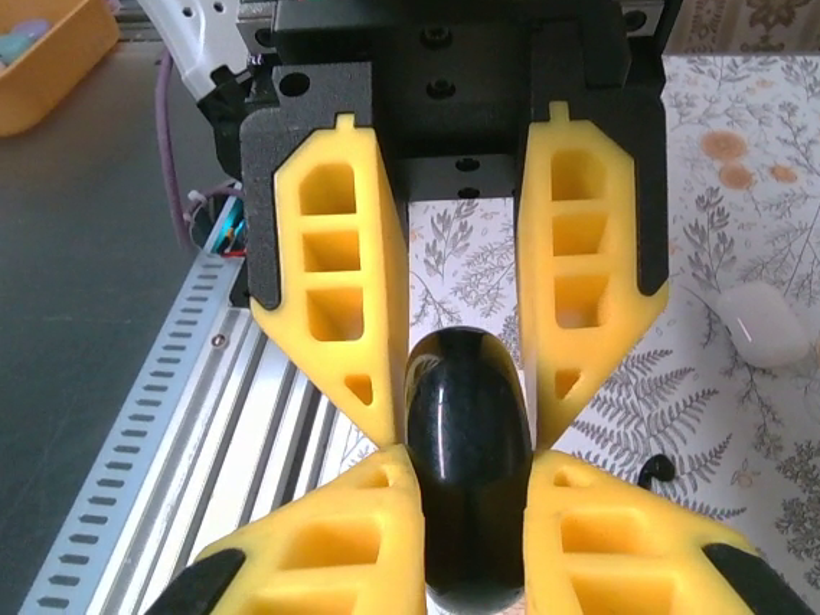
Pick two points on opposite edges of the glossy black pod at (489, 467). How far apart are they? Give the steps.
Physical size ≈ 1.7 cm
Opposite edges: (418, 478), (531, 461)
Size in pixels = √((531 − 418)² + (478 − 461)²) = 114 px
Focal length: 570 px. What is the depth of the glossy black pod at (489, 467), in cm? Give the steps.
Depth = focal length × physical size ÷ size in pixels = 570 × 1.7 ÷ 114 = 8.5 cm
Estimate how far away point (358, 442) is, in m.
0.356
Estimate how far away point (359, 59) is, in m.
0.115
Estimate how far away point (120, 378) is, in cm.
40.3
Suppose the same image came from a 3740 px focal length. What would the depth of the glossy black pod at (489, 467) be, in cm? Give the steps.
Depth = focal length × physical size ÷ size in pixels = 3740 × 1.7 ÷ 114 = 55.8 cm
